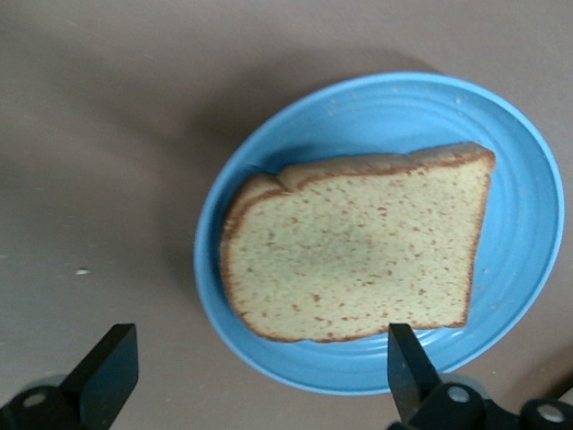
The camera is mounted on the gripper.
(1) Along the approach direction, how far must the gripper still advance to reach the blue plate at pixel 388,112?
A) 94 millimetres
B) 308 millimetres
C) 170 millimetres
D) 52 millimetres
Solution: D) 52 millimetres
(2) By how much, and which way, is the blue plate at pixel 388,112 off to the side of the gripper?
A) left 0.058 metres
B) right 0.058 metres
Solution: B) right 0.058 metres
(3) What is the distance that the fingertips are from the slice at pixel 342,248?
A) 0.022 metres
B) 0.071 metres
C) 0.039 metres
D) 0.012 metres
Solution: B) 0.071 metres
